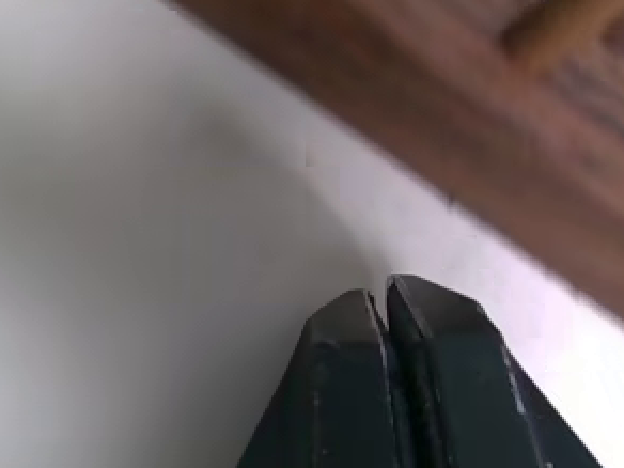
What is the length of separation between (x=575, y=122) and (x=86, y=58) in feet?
0.190

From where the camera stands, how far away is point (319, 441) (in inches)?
2.52

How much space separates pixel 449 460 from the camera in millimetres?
63

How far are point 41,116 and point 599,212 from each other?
0.067 metres

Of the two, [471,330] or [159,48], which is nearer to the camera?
[471,330]

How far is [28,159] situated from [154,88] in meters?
0.018

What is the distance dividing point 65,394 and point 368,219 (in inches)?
1.70

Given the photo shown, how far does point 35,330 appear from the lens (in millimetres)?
87

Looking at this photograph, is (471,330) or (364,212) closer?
(471,330)

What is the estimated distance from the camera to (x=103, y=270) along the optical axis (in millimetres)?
92

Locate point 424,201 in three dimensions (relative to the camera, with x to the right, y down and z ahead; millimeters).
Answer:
(15, -4, 113)

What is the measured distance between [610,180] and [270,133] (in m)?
0.041

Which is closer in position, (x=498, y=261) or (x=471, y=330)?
(x=471, y=330)

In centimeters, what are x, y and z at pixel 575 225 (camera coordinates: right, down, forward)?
(3.3, -0.1, 10.7)

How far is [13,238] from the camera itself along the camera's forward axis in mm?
89

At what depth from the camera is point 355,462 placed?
0.063 metres

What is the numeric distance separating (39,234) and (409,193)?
48mm

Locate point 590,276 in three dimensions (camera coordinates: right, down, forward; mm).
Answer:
(37, 6, 115)

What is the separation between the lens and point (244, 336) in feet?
0.315

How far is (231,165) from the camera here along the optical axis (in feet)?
0.335

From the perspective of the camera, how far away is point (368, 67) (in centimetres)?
9.9
